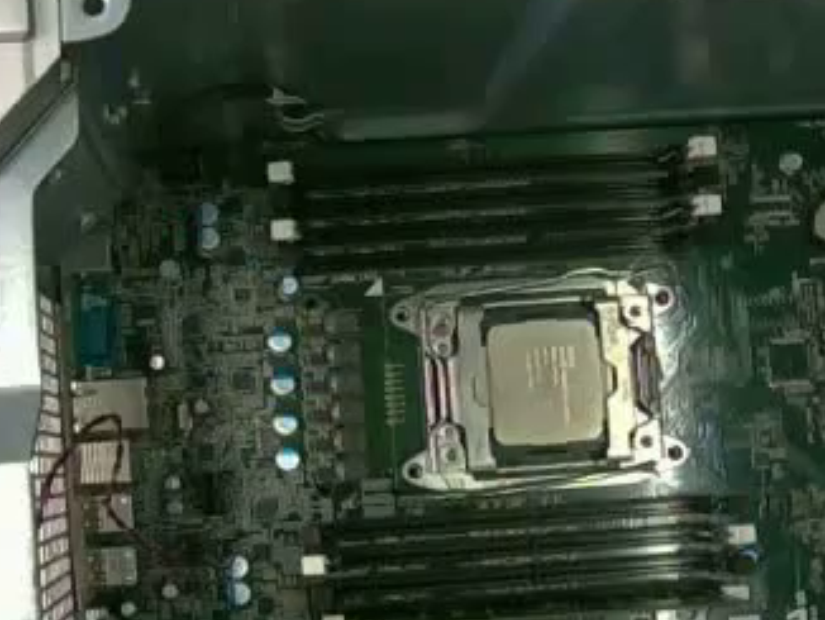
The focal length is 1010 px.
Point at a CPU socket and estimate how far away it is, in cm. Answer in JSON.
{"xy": [540, 368], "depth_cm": 35.3}
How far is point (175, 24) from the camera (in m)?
0.243
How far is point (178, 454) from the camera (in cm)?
35.8
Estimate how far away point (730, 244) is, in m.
0.363
